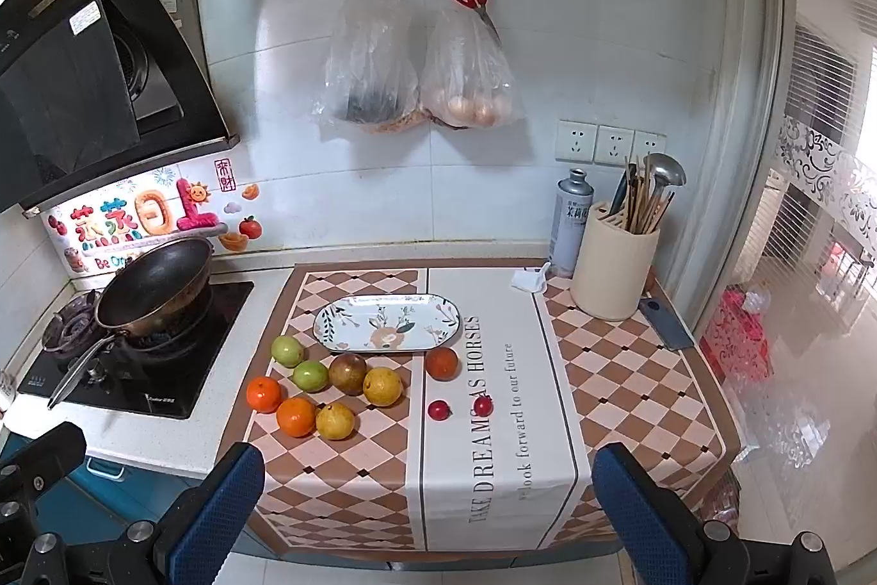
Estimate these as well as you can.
In a horizontally flipped copy of this image, which side of the spray can seen at column 575, row 196 would the black wok seen at column 148, row 294 be on, left or right? Return JSON. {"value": "right"}
Cropping away the half of the image without the stove seen at column 159, row 372, which half would be kept, right or left? Return JSON. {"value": "left"}
If your eyes travel down the frame, which of the spray can seen at column 575, row 196 or the black wok seen at column 148, row 294 is the final one they meet? Return JSON. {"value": "the black wok"}
One statement says the spray can seen at column 575, row 196 is right of the image centre; another says it is left. Which should be accepted, the first or the second? Return JSON. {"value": "the first"}
After turning this image 90 degrees to the left, is the black wok seen at column 148, row 294 in the bottom or top half? Return JSON. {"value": "bottom"}
